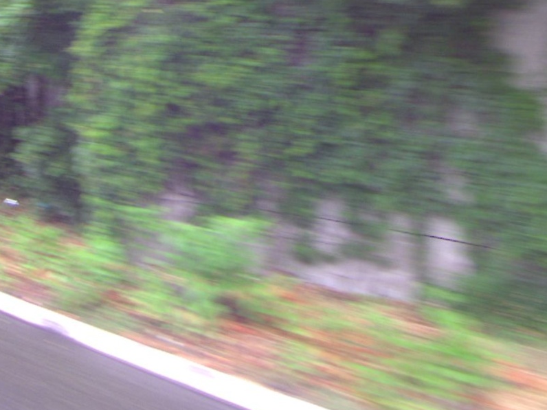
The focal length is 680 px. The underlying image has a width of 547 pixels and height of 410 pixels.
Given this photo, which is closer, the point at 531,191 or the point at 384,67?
the point at 531,191

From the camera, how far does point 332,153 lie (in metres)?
7.87

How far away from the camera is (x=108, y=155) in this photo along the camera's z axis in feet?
22.4

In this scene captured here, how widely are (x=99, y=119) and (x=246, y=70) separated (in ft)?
5.54

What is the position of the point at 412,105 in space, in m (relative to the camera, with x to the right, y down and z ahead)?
(1.50, -1.07, 7.78)

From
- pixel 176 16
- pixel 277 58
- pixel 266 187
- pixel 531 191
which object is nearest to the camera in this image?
pixel 531 191

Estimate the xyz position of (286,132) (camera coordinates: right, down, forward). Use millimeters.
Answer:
(123, -771, 7574)

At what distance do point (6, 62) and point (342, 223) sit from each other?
14.0ft

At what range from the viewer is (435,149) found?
7541mm

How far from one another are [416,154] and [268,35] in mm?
2026

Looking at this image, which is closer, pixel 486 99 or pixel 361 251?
pixel 486 99

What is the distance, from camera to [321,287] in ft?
26.1

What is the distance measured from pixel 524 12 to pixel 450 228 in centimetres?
225

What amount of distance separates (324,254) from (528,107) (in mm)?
2584

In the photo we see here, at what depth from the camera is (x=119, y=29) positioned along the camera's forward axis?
677 cm

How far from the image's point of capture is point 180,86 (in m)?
7.02

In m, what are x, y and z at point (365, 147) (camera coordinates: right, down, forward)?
(0.97, -0.61, 7.64)

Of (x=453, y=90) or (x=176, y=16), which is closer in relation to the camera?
(x=176, y=16)

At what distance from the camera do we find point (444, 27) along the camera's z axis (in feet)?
23.8

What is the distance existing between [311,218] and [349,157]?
2.61 feet

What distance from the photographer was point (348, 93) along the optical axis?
756cm

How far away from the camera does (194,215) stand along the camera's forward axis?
25.2ft

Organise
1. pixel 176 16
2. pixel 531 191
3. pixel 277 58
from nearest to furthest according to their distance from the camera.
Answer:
pixel 531 191 → pixel 176 16 → pixel 277 58
